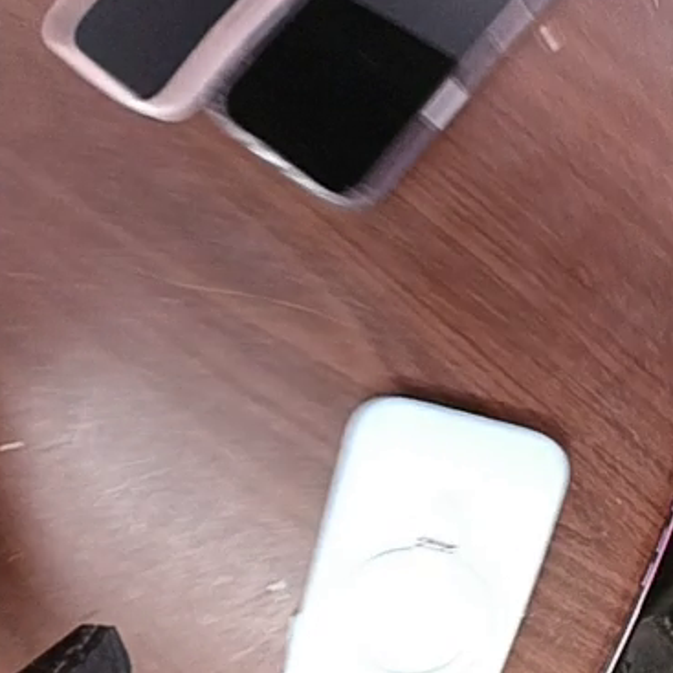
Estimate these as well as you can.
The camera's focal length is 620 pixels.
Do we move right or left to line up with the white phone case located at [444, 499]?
Confirmed: right.
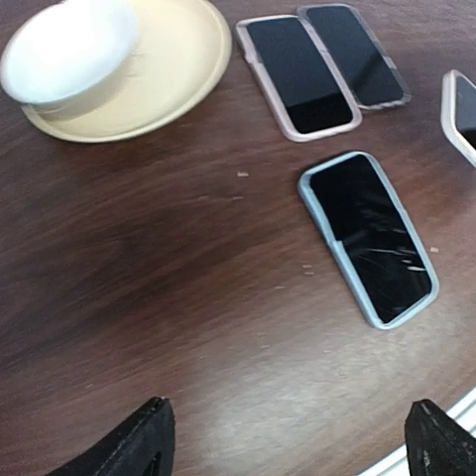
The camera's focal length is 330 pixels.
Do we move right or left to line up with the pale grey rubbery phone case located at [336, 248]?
Confirmed: right.
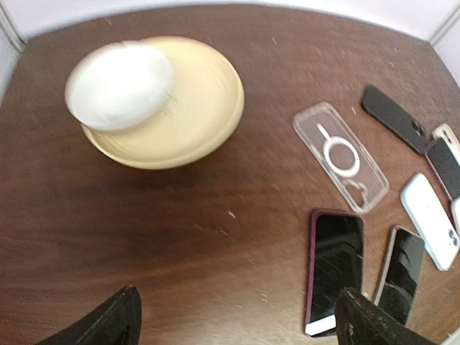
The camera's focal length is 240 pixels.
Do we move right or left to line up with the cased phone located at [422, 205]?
Confirmed: right.
